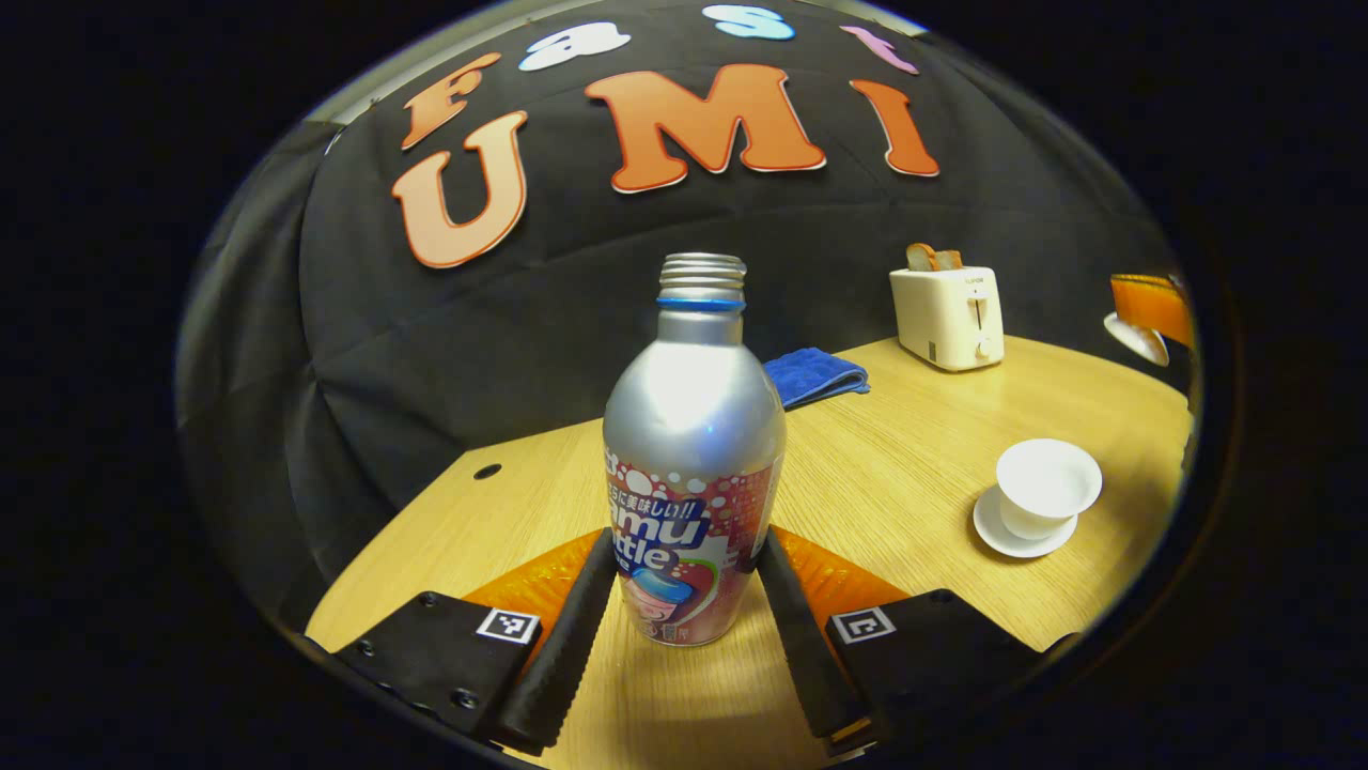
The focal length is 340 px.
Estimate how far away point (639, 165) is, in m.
0.402
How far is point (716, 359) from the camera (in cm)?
9.2
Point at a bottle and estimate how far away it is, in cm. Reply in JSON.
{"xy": [696, 410], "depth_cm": 8.6}
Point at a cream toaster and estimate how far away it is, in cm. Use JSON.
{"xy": [947, 306], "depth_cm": 34.6}
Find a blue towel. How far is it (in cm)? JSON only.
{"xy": [809, 375], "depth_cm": 45.9}
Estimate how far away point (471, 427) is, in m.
0.554
